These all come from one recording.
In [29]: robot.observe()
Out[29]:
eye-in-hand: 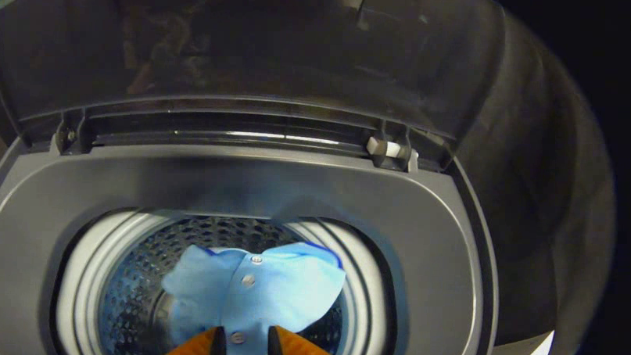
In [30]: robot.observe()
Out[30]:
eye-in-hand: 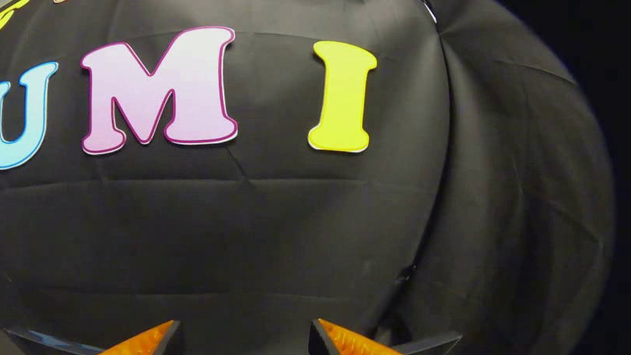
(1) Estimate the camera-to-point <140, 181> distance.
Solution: It's 44.1 cm away.
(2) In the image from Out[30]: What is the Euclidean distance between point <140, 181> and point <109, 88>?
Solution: 25.7 cm or so.
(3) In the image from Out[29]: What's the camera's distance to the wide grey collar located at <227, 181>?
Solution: Estimated at 14.7 cm.
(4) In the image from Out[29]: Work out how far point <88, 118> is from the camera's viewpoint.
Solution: I'd estimate 12.0 cm.
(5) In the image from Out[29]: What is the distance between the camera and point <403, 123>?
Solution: 16.6 cm, roughly.
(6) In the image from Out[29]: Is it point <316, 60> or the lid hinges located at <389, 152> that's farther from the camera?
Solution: The lid hinges located at <389, 152> is the more distant one.
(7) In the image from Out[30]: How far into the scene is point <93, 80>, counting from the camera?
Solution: The depth is 36.8 cm.
